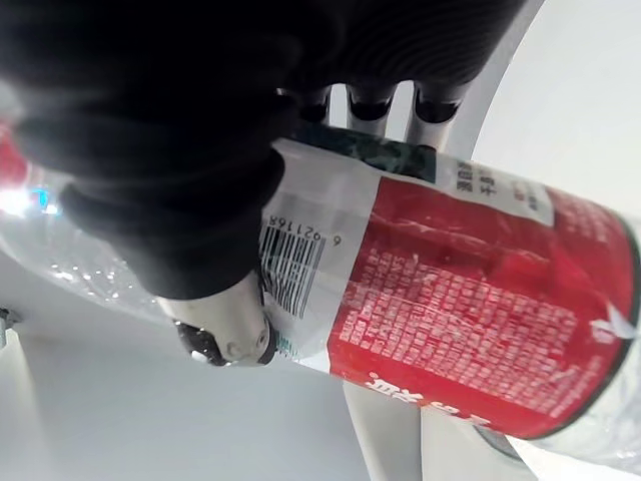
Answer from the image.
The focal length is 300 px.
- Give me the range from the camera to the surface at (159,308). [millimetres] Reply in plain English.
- The camera is separated from the surface at (159,308) by 93 millimetres.
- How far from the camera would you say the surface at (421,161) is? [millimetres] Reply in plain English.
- In camera coordinates, the surface at (421,161) has a depth of 90 millimetres.
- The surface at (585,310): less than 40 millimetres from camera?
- No
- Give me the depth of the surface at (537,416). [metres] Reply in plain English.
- Looking through the camera, the surface at (537,416) is about 0.080 metres away.
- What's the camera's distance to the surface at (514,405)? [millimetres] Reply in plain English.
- In camera coordinates, the surface at (514,405) has a depth of 81 millimetres.
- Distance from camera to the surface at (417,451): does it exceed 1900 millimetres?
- No
